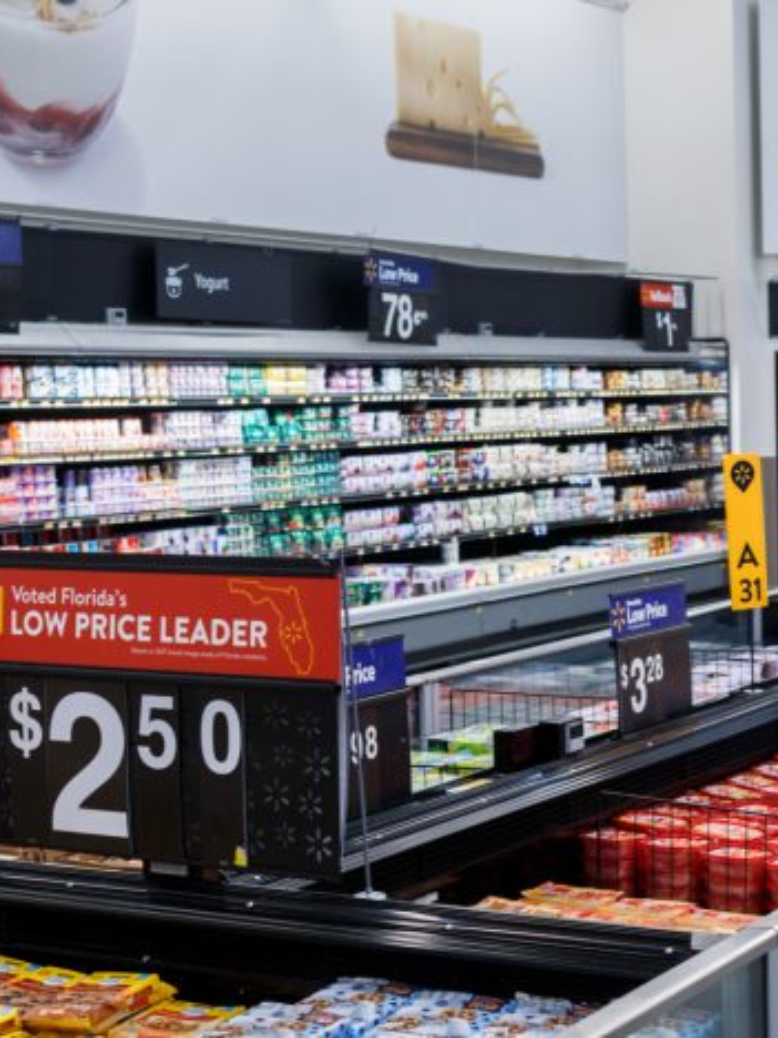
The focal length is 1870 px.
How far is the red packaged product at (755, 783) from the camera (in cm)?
474.2
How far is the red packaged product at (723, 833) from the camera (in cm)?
413.7
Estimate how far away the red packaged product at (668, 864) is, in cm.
404.7
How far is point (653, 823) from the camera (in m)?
4.195
